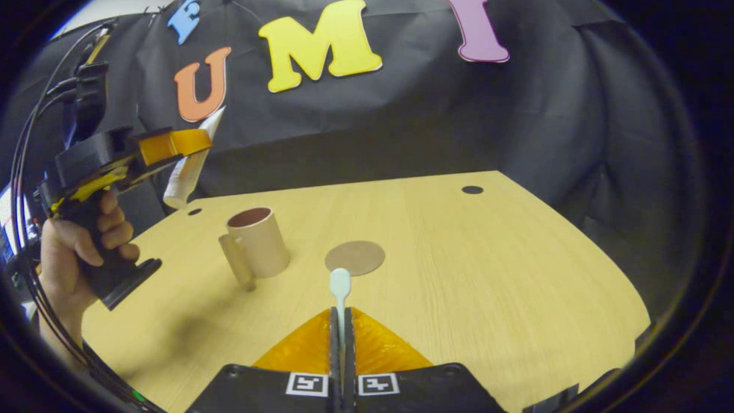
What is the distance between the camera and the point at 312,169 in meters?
0.712

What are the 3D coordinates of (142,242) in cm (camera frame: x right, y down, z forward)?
(-70.4, 13.4, 49.4)

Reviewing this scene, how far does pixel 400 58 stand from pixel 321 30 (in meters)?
0.263

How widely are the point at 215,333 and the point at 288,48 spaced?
0.814m

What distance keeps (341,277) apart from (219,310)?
248 millimetres

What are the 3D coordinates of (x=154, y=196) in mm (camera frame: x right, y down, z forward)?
(-1043, -56, 831)

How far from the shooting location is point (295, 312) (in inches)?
10.25

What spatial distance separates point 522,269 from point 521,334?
0.119 meters

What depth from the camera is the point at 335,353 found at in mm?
90

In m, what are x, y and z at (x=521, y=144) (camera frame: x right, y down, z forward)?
(0.456, -0.200, 0.567)

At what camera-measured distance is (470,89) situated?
52.2 cm

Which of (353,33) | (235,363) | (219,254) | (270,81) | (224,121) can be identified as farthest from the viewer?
(224,121)

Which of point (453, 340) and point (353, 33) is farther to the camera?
point (353, 33)

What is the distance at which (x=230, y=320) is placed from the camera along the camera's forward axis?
0.242 metres

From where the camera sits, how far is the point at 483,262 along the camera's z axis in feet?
0.996

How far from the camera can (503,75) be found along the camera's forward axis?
1.556 ft

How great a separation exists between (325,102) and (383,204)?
0.369 m

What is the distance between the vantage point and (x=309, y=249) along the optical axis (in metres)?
0.399

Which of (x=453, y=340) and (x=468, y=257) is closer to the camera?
(x=453, y=340)

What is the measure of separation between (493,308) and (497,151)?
0.540 m

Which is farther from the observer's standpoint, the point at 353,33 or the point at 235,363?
the point at 353,33

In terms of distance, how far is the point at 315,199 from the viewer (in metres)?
0.638

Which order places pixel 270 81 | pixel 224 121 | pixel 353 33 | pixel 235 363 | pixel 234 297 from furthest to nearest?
pixel 224 121 → pixel 270 81 → pixel 353 33 → pixel 234 297 → pixel 235 363
